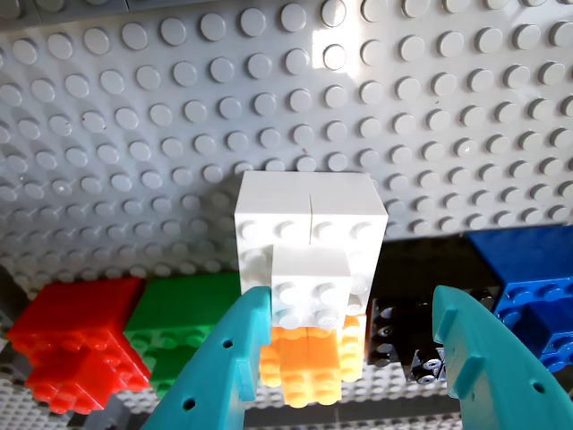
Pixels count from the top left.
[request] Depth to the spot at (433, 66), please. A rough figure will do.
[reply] 7 cm
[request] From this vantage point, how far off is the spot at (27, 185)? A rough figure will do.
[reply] 8 cm
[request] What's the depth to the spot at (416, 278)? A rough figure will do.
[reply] 9 cm
